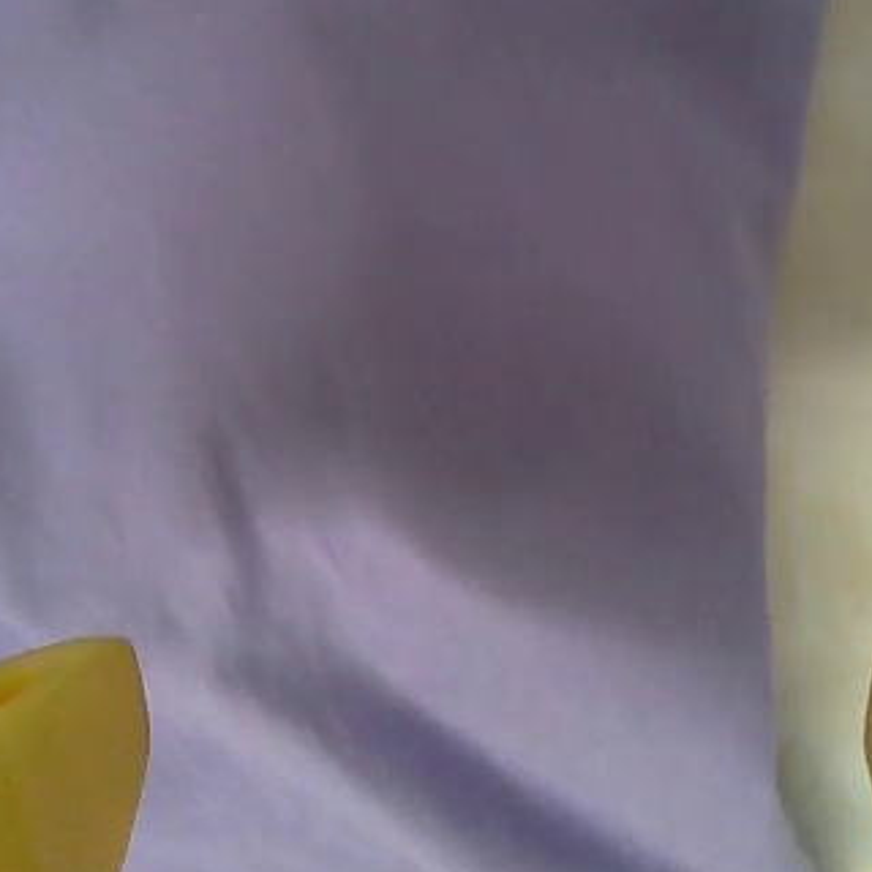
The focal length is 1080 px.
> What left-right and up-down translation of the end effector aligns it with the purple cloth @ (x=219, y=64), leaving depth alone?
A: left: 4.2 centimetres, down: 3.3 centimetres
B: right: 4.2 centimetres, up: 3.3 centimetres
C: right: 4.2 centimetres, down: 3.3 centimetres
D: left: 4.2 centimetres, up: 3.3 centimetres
D
